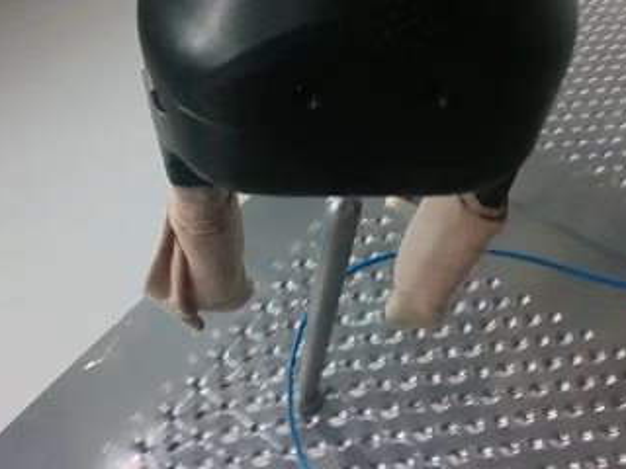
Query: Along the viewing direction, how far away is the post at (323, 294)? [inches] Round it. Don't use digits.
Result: Nine inches.
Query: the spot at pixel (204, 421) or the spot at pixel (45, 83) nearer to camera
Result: The spot at pixel (204, 421).
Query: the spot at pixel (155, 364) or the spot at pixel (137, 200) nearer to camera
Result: The spot at pixel (155, 364).
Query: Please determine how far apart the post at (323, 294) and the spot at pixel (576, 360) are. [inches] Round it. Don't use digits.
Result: Eight inches.
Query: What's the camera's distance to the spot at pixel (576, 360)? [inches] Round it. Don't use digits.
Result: Fourteen inches.
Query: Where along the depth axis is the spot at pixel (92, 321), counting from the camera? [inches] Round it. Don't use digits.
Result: Thirteen inches.
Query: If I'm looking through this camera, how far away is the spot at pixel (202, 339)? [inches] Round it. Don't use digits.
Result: Thirteen inches.
